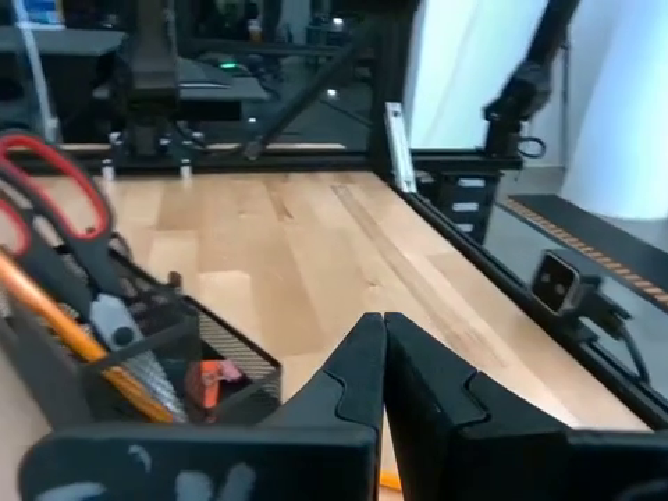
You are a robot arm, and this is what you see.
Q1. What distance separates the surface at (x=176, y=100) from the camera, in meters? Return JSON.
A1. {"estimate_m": 0.63}

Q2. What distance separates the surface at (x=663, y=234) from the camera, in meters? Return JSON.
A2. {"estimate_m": 2.99}

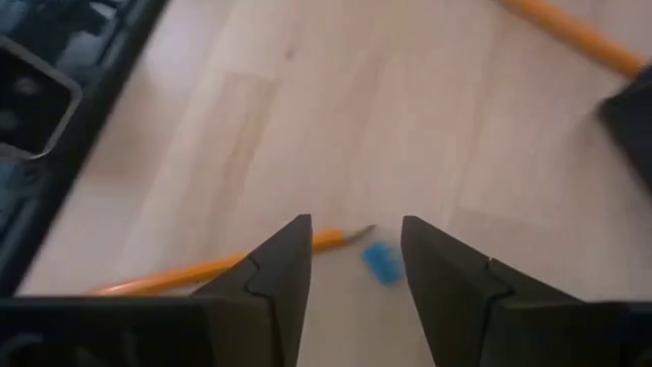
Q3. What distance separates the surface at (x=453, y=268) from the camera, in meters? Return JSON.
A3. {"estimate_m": 0.07}

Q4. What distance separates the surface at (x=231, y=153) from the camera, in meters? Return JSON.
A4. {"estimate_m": 0.16}

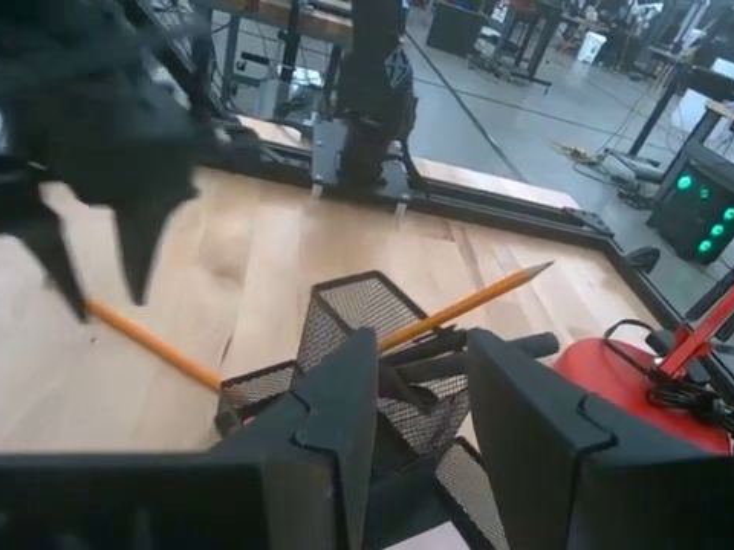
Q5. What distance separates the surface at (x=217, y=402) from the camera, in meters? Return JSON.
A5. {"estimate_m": 0.33}

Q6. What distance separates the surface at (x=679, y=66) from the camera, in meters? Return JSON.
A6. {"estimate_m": 3.49}

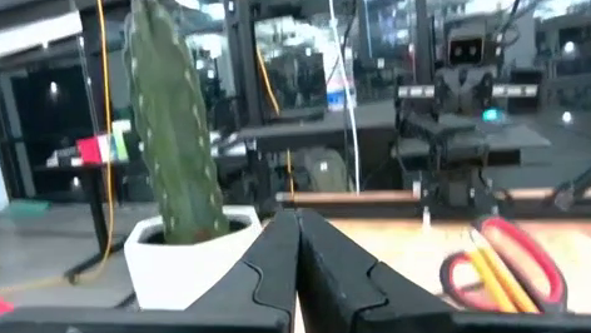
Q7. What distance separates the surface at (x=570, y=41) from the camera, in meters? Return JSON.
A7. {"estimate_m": 3.51}

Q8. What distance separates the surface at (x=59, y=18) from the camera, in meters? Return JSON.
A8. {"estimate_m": 3.96}

